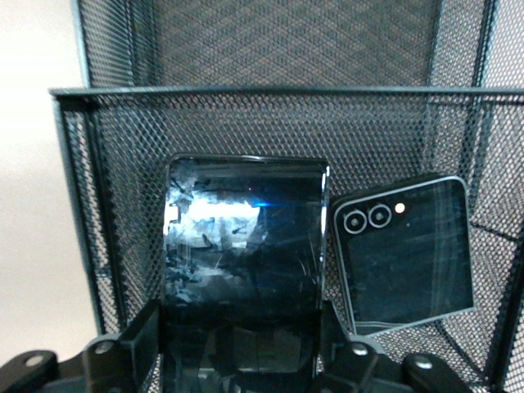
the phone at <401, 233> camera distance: 6 in
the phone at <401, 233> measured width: 3 in
